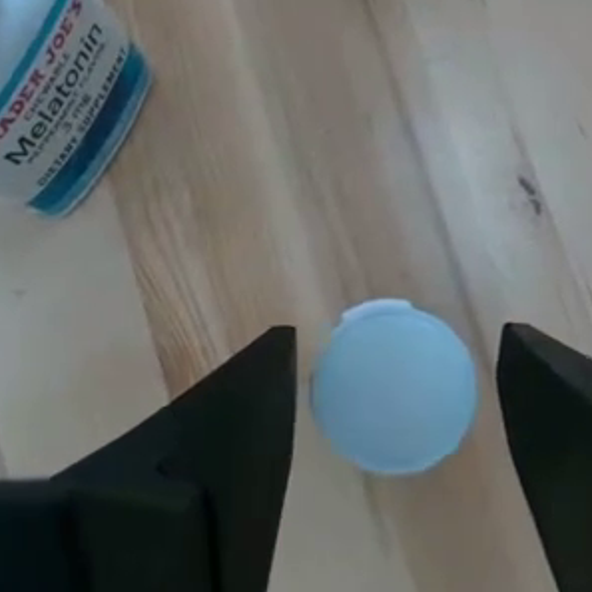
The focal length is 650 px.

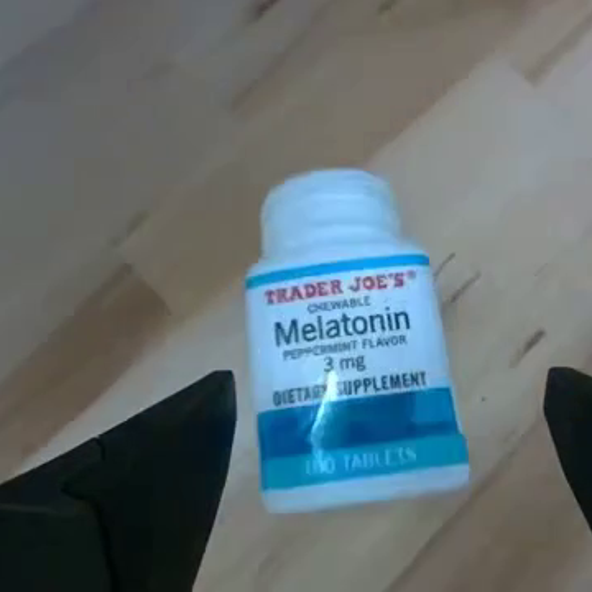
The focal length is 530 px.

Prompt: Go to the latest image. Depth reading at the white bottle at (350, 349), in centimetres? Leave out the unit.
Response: 12.5

